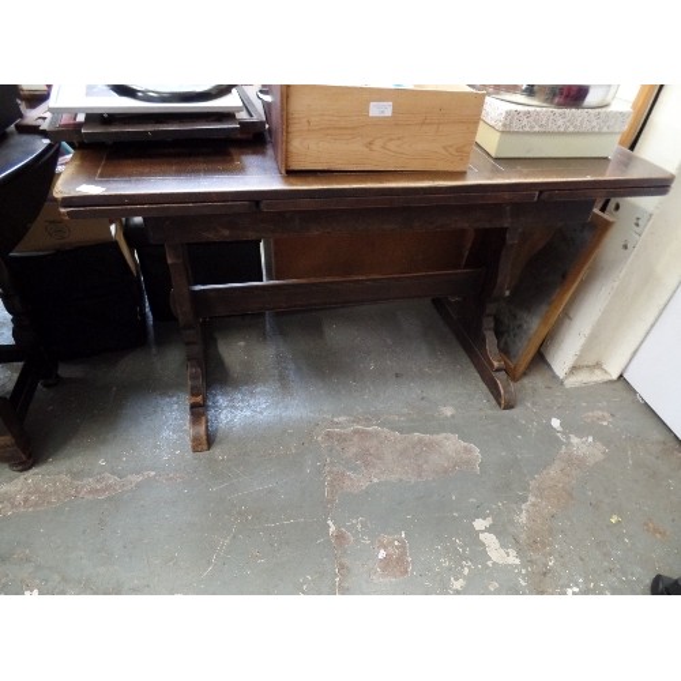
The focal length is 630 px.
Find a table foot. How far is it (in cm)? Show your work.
Location: (481, 352)
Endpoints: (446, 298), (514, 406)
Span in the image = √((514 - 446)² + (406 - 298)²) = 128 px
Real span ≈ 33.1 cm
Distance = focal length × real span / span in the image = 630 × 33.1 / 128 = 162.9 cm
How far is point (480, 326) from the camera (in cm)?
165.6
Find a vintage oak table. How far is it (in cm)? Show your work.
Location: (343, 204)
Endpoints: (60, 204), (659, 194)
Span in the image = √((659 - 60)² + (204 - 194)²) = 599 px
Real span ≈ 115.0 cm
Distance = focal length × real span / span in the image = 630 × 115.0 / 599 = 121.0 cm
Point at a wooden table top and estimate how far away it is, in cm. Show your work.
Location: (262, 179)
Endpoints: (60, 179), (670, 179)
Span in the image = 670 - 60 = 610 px
Real span ≈ 111.5 cm
Distance = focal length × real span / span in the image = 630 × 111.5 / 610 = 115.2 cm
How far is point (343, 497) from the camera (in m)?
1.358
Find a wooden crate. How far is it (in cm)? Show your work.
Location: (371, 125)
Endpoints: (270, 125), (477, 128)
Span in the image = √((477 - 270)² + (128 - 125)²) = 207 px
Real span ≈ 36.6 cm
Distance = focal length × real span / span in the image = 630 × 36.6 / 207 = 111.4 cm
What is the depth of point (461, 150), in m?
1.158
